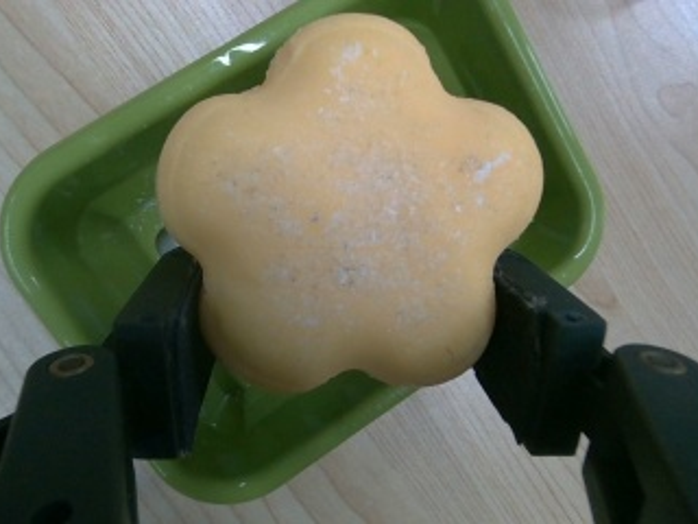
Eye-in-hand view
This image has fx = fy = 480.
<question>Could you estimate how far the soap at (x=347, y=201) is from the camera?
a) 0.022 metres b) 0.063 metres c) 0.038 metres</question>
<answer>b</answer>
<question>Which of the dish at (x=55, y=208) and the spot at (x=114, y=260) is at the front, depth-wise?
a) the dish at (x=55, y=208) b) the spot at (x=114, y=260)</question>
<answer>a</answer>
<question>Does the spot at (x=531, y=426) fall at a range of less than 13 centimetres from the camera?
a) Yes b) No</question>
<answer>a</answer>
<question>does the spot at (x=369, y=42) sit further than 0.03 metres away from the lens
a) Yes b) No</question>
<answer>a</answer>
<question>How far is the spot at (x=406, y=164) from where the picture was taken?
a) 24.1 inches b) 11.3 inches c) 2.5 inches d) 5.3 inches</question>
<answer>c</answer>
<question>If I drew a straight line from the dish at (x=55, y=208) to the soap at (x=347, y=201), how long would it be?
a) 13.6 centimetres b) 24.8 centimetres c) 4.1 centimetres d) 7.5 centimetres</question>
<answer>d</answer>
